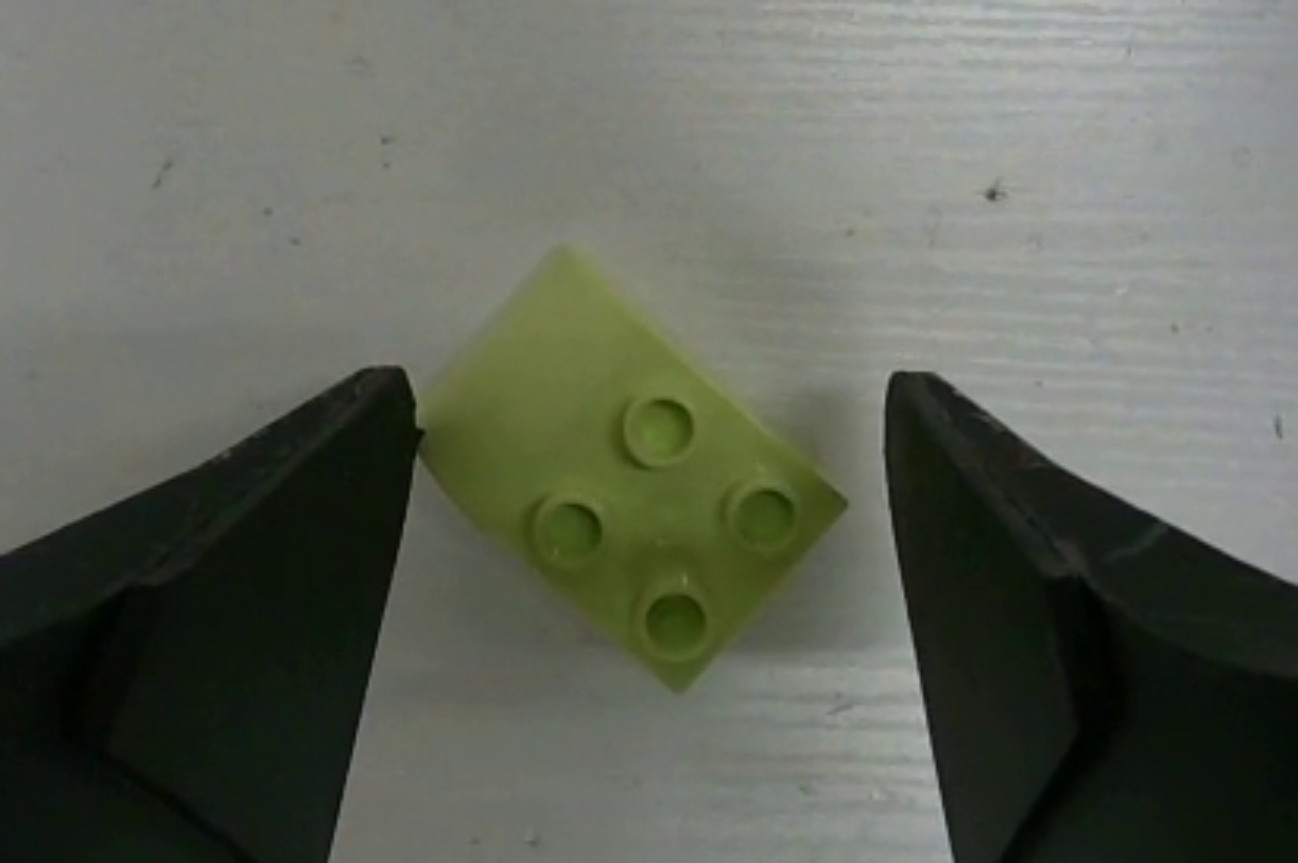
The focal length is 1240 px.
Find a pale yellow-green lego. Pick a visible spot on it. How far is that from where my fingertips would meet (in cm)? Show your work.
Where the fingertips would meet: at (665, 397), depth ≈ 14.9 cm
Pale yellow-green lego: at (637, 505), depth ≈ 14.5 cm
Ahead = object depth - fingertip depth = 14.5 - 14.9 = -0.4 cm
Right of the fingertips ≈ -0.3 cm
Down from the fingertips ≈ 1.2 cm
Distance = √(ahead² + right² + down²) = √((-0.4)² + (-0.3)² + 1.2²) = 1.3 cm
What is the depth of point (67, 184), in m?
0.16
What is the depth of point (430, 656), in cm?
16.4
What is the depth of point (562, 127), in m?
0.16
